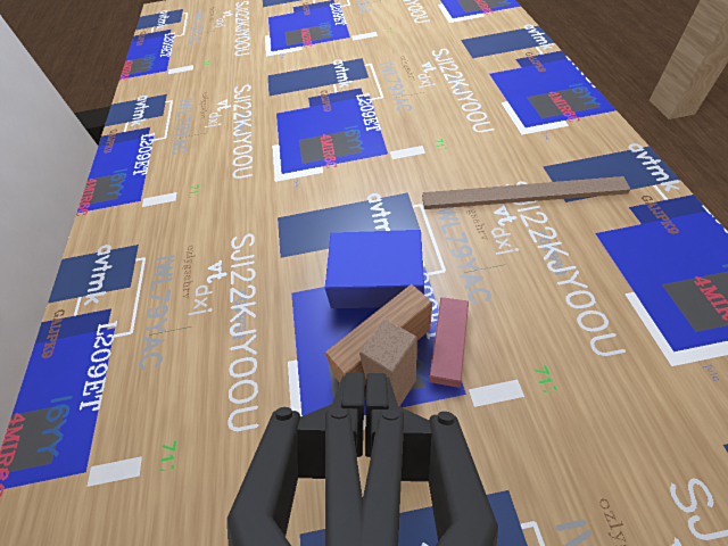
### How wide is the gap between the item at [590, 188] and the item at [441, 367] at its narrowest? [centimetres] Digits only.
10.1

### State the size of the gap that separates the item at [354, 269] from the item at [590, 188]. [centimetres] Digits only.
5.0

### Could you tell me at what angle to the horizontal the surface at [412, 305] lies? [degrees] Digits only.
0

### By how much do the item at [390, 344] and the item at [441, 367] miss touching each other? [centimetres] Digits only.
0.9

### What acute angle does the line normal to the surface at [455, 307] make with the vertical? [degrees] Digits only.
0

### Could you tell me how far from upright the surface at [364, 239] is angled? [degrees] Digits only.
90

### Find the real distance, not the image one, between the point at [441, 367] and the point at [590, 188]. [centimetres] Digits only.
22.2

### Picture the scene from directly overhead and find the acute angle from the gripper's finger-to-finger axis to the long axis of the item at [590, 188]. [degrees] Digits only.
2

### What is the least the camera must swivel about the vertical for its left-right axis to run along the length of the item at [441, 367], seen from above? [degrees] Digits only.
77

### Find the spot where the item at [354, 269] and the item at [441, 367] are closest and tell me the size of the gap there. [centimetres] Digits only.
1.2

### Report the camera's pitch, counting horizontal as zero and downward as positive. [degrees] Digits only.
54

